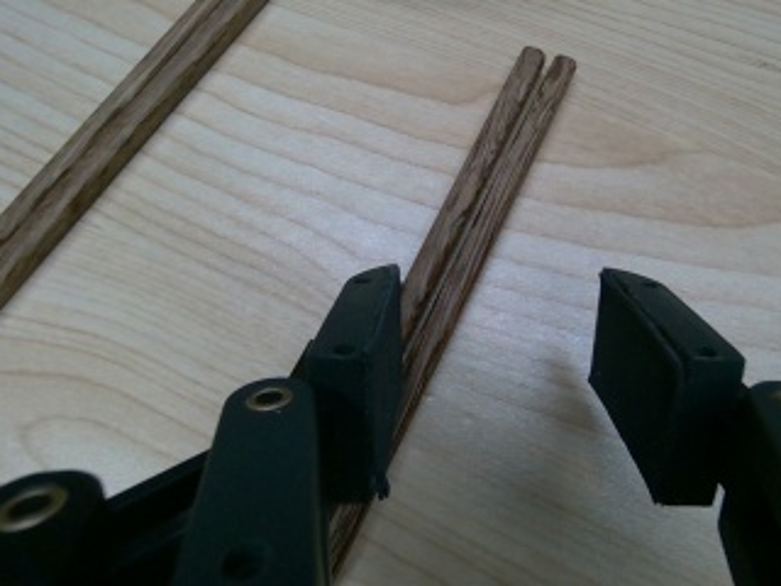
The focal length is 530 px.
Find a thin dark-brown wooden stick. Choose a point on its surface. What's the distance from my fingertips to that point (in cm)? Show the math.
Where the fingertips would meet: at (497, 323), depth ≈ 11.2 cm
Thin dark-brown wooden stick: at (8, 250), depth ≈ 12.0 cm
Forward = object depth - fingertip depth = 12.0 - 11.2 = 0.8 cm
Right of the fingertips ≈ -11.1 cm
Down from the fingertips ≈ -1.6 cm
Straight-line distance = √(forward² + right² + down²) = √(0.8² + (-11.1)² + (-1.6)²) = 11.2 cm
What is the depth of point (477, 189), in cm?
13.5
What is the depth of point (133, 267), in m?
0.123
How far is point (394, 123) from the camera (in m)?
0.144
